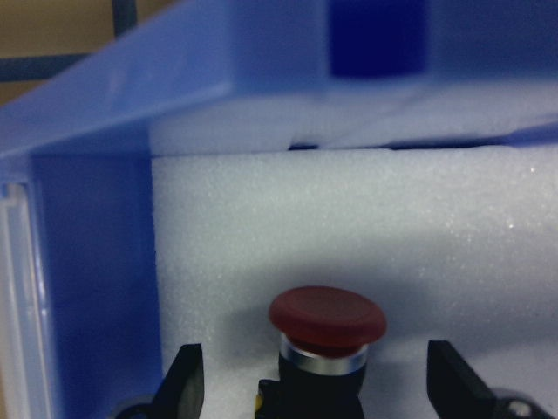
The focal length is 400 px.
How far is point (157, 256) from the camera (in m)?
0.153
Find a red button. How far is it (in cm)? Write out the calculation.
Position in the image: (326, 320)
Opposite edges: (271, 321), (385, 321)
Span in the image = 385 - 271 = 114 px
True span ≈ 3.8 cm
Depth = focal length · true span / span in the image = 400 · 3.8 / 114 = 13.3 cm
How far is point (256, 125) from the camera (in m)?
0.070
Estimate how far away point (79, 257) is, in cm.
12.6
